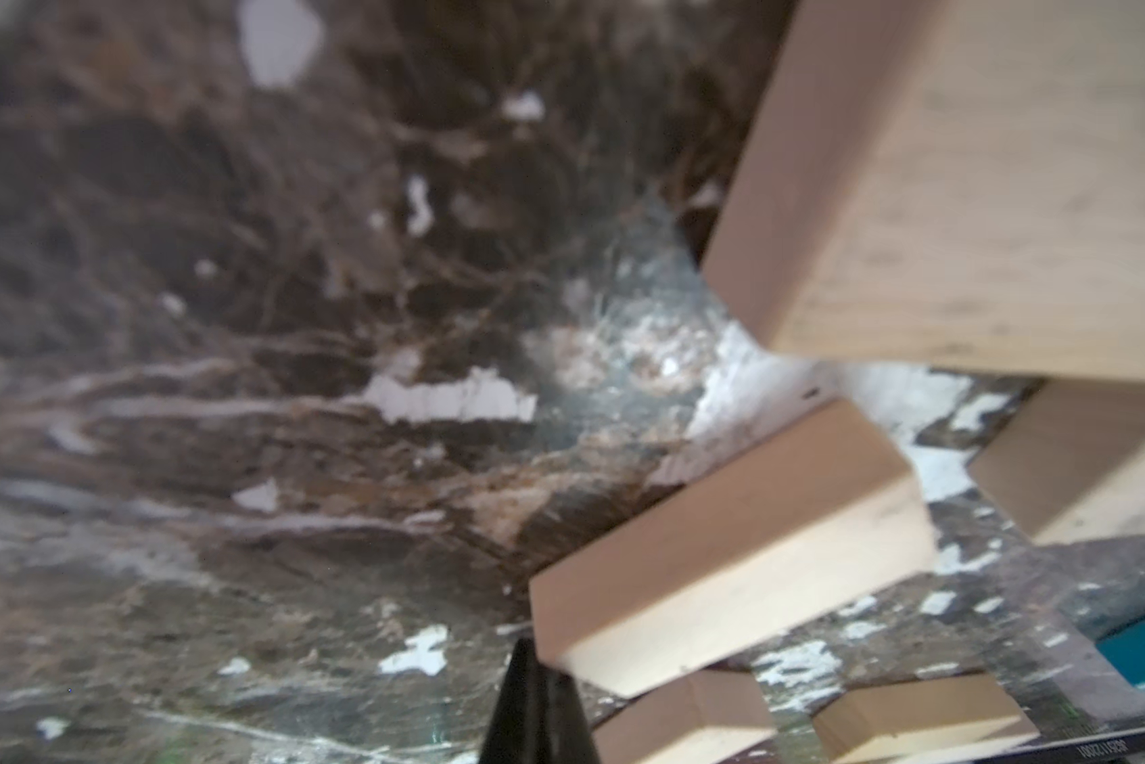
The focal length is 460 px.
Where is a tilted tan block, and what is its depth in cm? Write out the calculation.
Location: (729, 549)
Opposite edges: (534, 636), (915, 471)
Apparent span = sqrt((915 - 534)^2 + (636 - 471)^2) = 415 px
Physical span ≈ 6.0 cm
Distance = focal length * physical span / apparent span = 460 * 6.0 / 415 = 6.7 cm
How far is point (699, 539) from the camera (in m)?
0.07
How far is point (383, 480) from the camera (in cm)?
6.4
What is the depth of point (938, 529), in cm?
9.4
